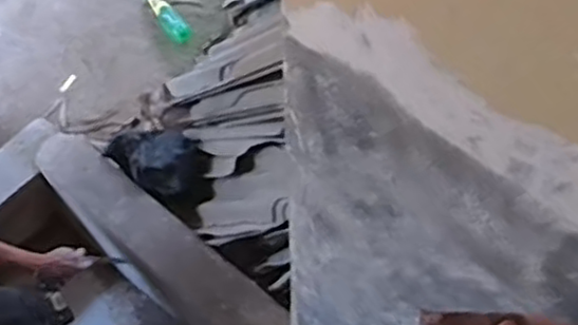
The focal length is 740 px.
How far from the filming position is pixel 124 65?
84.88 inches

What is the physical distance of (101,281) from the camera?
1.97m

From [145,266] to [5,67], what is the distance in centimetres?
94.9

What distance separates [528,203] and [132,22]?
1943 millimetres

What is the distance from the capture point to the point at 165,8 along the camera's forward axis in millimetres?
2261

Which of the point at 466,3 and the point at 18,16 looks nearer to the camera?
the point at 466,3

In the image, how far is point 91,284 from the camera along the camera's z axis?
1.96 metres

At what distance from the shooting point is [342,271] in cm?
81.6

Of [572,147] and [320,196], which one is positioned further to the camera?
[320,196]

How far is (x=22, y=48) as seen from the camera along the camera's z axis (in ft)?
7.68

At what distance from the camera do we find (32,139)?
1976mm

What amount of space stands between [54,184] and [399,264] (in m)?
1.41

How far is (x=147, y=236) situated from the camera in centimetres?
177.6

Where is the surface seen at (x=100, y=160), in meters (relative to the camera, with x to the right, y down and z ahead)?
(-0.499, -0.005, 1.930)

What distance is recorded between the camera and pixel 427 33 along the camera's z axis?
44.1 cm

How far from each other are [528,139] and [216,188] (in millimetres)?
1428

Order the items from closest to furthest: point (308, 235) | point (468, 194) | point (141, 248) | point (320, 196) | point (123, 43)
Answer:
point (468, 194)
point (320, 196)
point (308, 235)
point (141, 248)
point (123, 43)

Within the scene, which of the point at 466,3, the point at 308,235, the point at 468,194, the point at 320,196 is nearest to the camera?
the point at 466,3

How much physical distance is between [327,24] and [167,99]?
163.8cm

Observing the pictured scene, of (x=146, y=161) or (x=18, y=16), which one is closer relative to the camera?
(x=146, y=161)

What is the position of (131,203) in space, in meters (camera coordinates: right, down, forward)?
(-0.394, 0.102, 1.828)

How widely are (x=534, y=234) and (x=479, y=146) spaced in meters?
0.08

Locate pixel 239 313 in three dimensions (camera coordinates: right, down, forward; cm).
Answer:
(-11.4, 34.7, 168.7)
